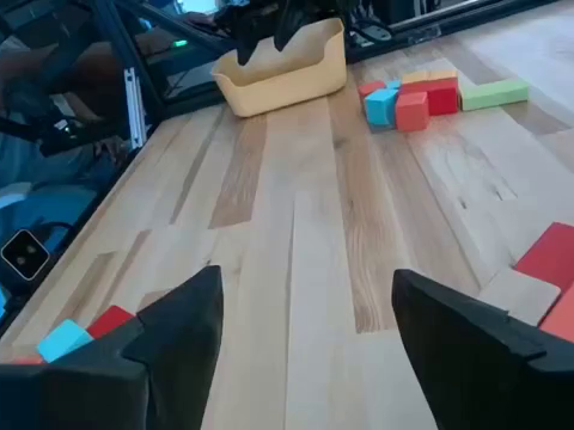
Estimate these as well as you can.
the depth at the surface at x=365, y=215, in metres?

0.332

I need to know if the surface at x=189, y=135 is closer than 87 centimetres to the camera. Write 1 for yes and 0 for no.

1

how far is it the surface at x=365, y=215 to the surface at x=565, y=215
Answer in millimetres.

139

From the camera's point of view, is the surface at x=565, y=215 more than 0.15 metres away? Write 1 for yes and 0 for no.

1

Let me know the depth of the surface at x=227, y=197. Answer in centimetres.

42.8

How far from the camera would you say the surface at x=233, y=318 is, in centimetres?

27.9

